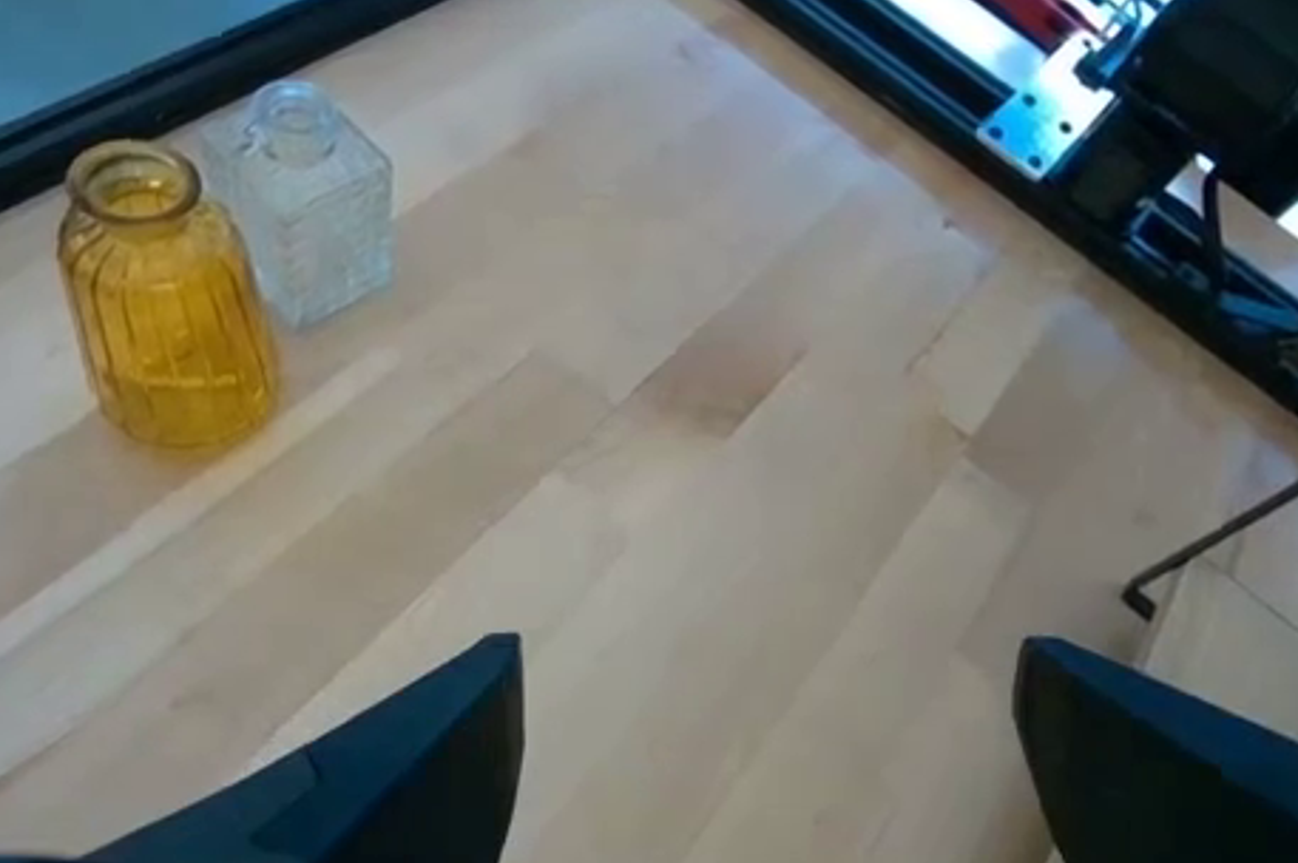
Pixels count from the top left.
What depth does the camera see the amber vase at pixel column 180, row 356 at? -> Somewhere near 316 mm.
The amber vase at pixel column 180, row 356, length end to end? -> I'd say 113 mm.
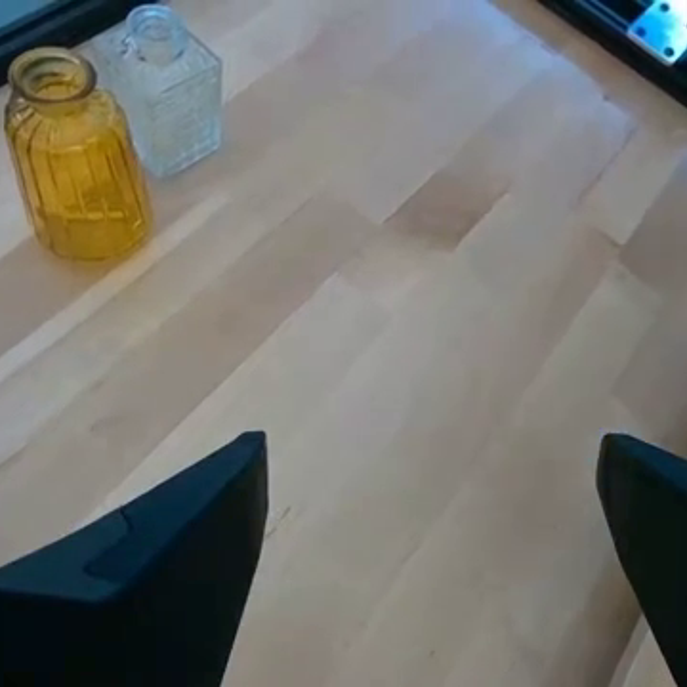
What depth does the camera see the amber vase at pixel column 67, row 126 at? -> Somewhere near 286 mm.
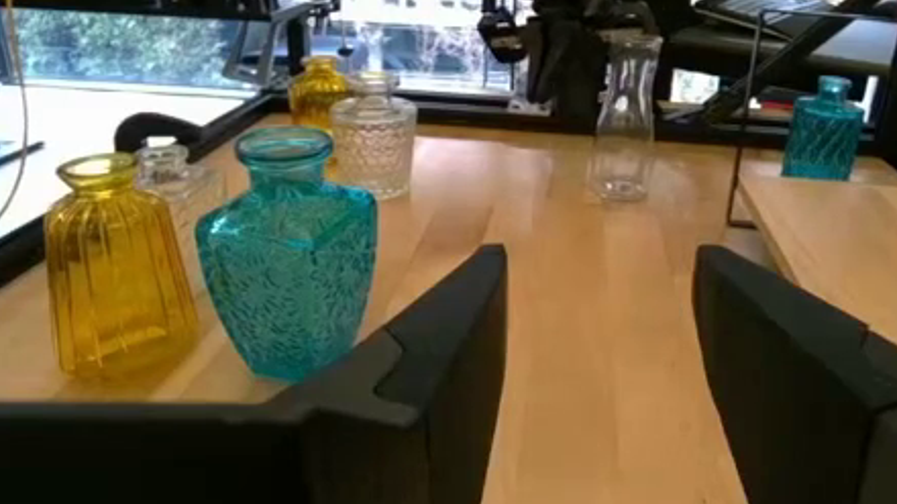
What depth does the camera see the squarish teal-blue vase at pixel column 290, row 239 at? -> Somewhere near 314 mm.
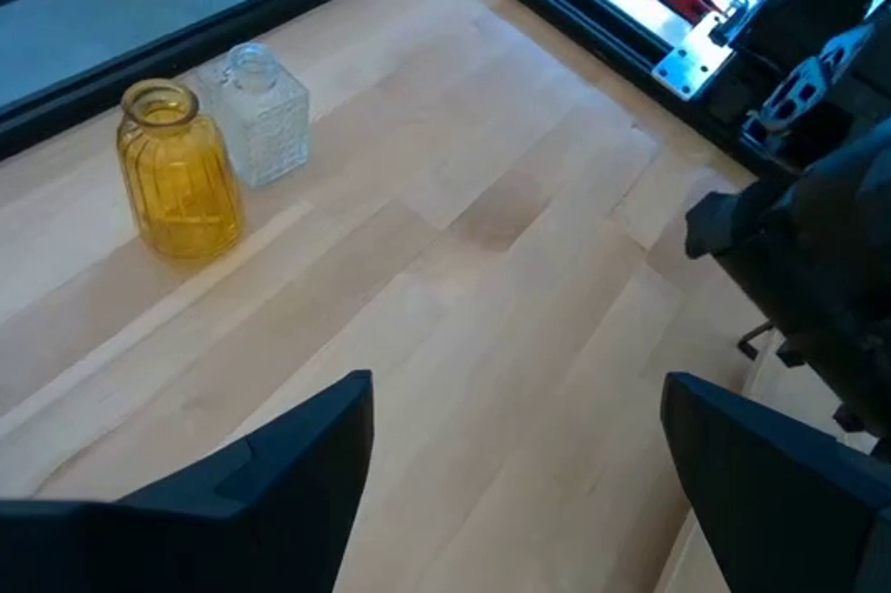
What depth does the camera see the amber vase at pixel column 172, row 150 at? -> Somewhere near 291 mm.
